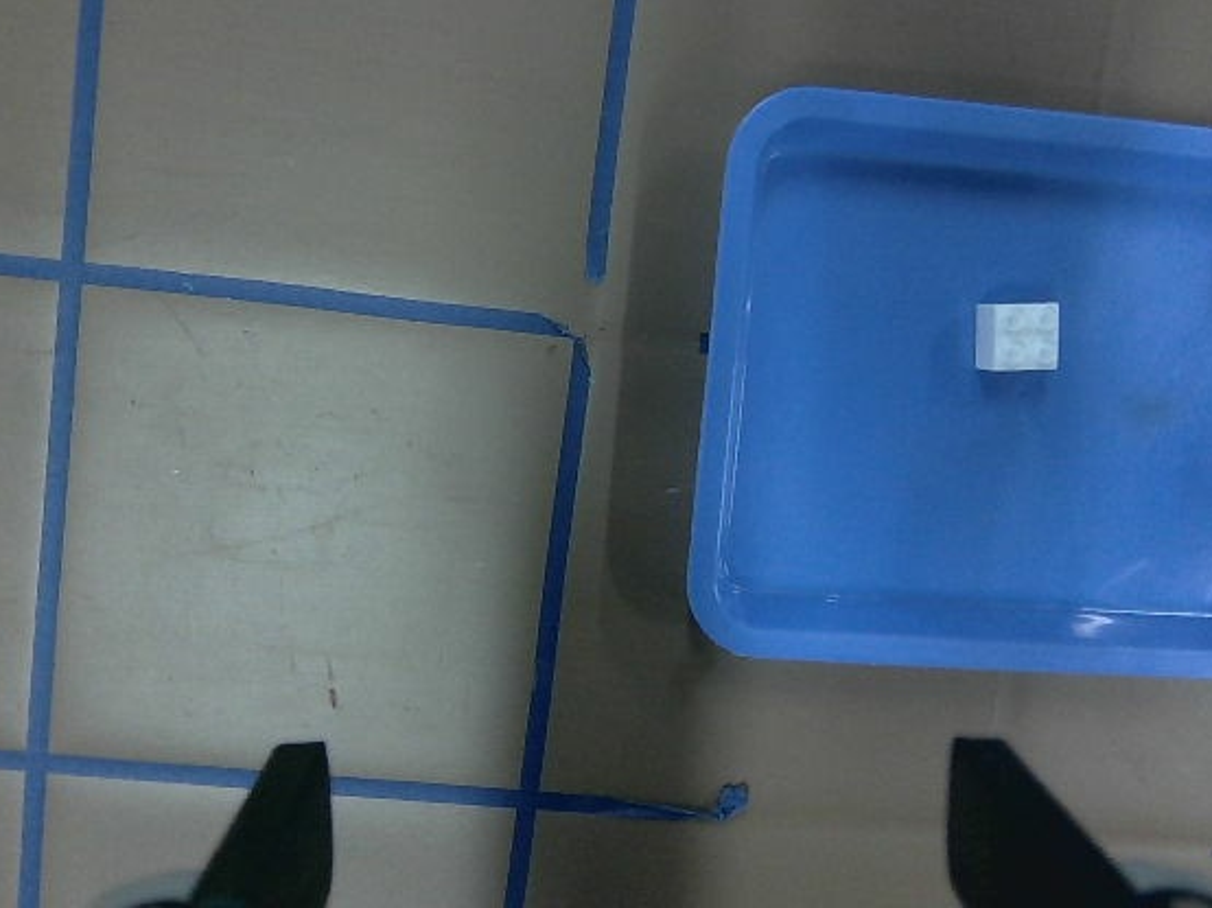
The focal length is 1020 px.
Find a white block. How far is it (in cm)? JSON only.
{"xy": [1020, 333], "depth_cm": 47.1}
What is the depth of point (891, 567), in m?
0.494
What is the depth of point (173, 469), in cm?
46.9
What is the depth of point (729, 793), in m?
0.504
